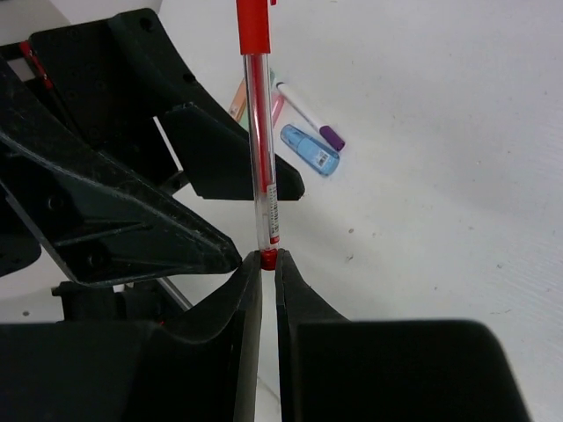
Query: How far away does point [311, 352] sit from the point where this was shot?
Result: I'd estimate 3.2 cm.
Query: Can you tell me whether point [255, 144] or point [95, 134] is closer to the camera?
Result: Point [255, 144] sits closer.
Query: Point [79, 41] closer than 10 cm to the lens? Return a boolean.
Result: False
